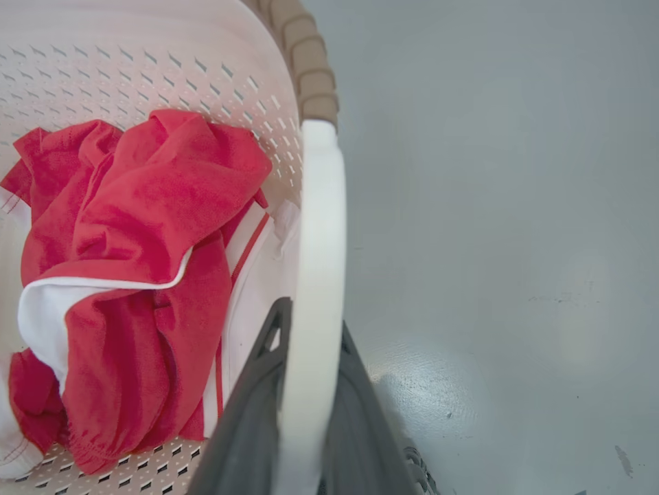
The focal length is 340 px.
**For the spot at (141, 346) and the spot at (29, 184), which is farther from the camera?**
The spot at (29, 184).

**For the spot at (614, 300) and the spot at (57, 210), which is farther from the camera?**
The spot at (614, 300).

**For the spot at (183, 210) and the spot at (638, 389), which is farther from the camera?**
The spot at (638, 389).

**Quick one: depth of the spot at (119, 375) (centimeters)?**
13.8 cm.

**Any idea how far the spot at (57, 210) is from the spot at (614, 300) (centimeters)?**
47.8 cm.

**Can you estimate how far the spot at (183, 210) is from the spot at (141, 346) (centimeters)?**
6.4 cm.

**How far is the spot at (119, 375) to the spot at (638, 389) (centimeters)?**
44.2 cm.

